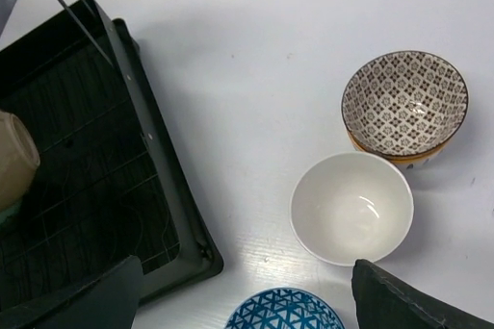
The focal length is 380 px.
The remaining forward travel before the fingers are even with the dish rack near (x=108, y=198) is 25.3 cm.
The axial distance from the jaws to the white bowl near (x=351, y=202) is 19.7 cm.
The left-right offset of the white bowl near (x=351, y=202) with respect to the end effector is 10.6 cm right.
